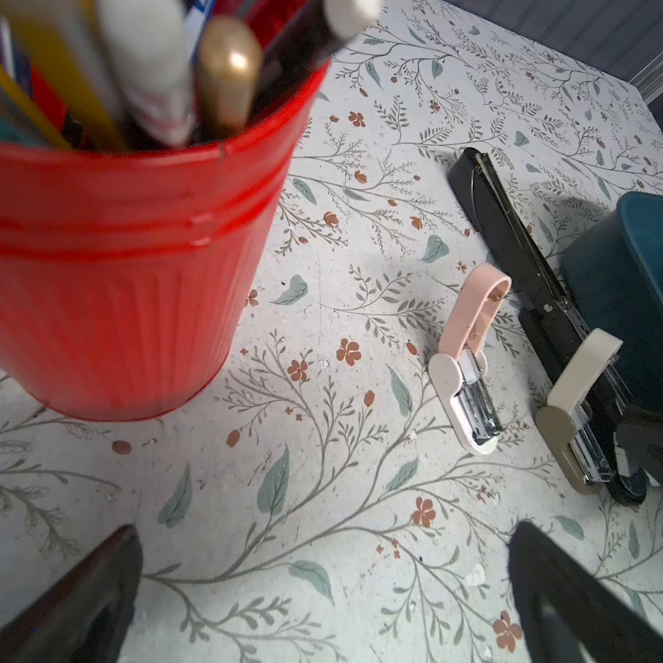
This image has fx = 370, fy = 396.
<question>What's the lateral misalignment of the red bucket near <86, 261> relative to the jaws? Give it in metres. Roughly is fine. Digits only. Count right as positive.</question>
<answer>-0.04</answer>
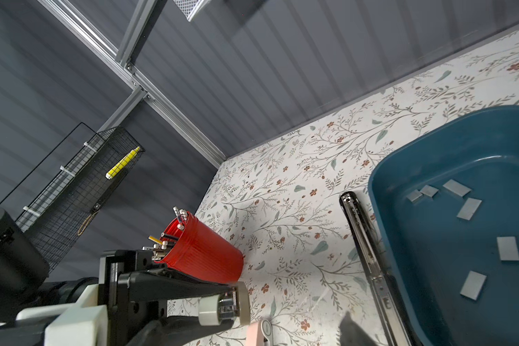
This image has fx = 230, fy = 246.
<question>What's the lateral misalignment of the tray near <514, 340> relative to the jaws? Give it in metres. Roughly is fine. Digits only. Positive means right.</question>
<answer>0.22</answer>
